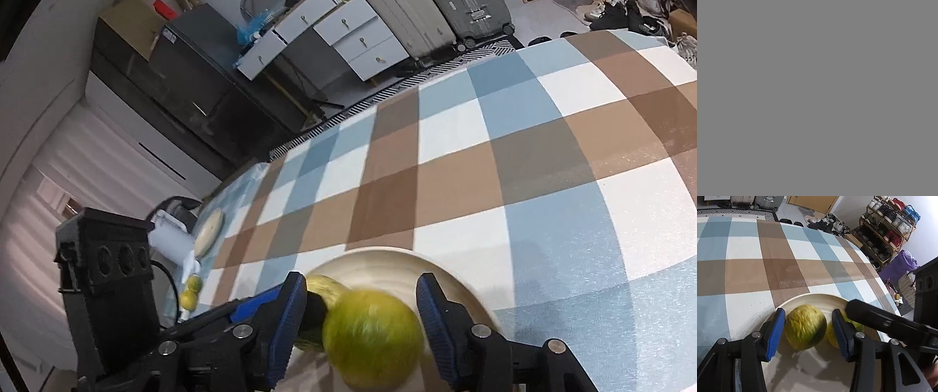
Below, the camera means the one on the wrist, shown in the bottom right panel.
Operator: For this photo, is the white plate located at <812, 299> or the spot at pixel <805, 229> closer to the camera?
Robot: The white plate located at <812, 299>
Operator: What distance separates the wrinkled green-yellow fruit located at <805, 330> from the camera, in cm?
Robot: Around 11.0 centimeters
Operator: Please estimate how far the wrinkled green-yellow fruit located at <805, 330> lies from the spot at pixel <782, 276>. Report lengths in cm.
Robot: Around 11.0 centimeters
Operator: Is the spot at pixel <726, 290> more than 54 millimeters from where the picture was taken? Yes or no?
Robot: Yes
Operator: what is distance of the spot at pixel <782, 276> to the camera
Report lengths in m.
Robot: Around 0.189 meters
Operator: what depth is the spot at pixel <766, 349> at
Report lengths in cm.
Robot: Around 6.9 centimeters
